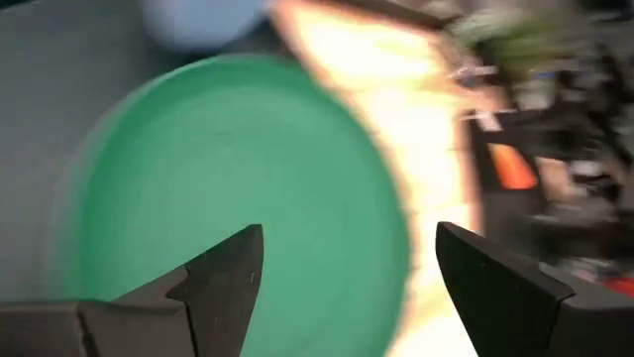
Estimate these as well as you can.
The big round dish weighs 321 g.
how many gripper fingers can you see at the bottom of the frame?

two fingers

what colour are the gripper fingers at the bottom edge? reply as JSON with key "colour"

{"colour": "black"}

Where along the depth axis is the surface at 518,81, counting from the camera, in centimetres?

About 47.2 cm

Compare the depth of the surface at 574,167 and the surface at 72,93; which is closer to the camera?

The surface at 72,93

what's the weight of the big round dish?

The big round dish weighs 321 g.

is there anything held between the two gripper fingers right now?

no, nothing held

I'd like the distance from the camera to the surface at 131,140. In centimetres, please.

About 18.3 cm

